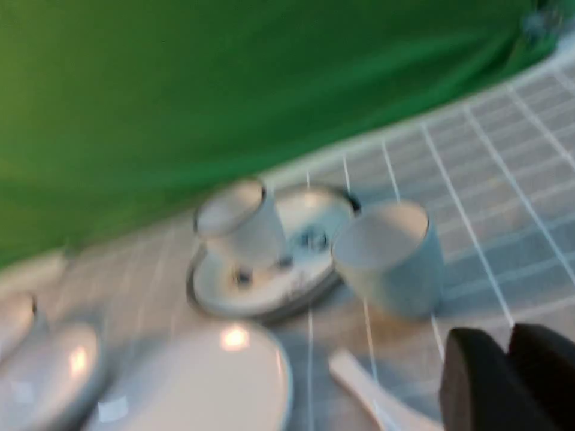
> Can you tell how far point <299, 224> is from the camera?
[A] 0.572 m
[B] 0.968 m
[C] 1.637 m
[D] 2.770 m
A
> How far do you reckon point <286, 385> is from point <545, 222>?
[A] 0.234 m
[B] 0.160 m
A
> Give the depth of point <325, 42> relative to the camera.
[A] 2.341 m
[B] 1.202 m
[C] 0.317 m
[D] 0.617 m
D
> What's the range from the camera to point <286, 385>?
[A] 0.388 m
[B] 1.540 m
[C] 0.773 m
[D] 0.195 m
A
